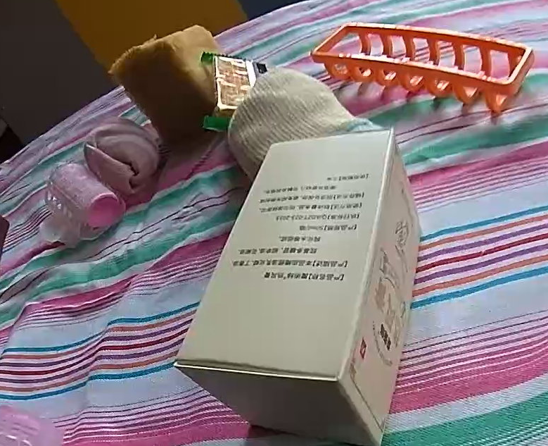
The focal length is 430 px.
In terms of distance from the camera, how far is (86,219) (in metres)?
0.273

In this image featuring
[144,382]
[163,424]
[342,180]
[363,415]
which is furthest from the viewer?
[144,382]

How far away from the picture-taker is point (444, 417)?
0.394 ft

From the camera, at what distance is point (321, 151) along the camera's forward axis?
14.9 cm

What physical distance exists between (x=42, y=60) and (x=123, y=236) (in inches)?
38.64

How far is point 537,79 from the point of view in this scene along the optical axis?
0.215 meters

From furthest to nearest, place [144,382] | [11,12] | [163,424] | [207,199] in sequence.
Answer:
[11,12], [207,199], [144,382], [163,424]

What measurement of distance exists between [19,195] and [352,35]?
15.01 inches

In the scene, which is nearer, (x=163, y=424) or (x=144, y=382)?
(x=163, y=424)

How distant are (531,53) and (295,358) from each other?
0.218 meters

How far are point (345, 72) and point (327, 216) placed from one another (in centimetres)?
19.1

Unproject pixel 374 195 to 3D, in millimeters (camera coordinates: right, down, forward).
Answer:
(30, -9, 126)

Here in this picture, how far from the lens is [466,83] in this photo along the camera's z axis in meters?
0.205

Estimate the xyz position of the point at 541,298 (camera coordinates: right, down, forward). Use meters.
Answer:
(0.097, 0.020, 0.134)

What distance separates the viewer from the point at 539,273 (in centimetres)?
14.1

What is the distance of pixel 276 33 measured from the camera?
39.1 centimetres

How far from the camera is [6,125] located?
1102 millimetres

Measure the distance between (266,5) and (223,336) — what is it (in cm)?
93.9

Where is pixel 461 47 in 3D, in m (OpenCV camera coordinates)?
(0.116, -0.115, 0.236)

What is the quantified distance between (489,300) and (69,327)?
8.74 inches

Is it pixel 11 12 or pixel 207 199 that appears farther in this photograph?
pixel 11 12

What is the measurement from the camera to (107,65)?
992 mm

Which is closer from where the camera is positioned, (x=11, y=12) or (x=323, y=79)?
(x=323, y=79)
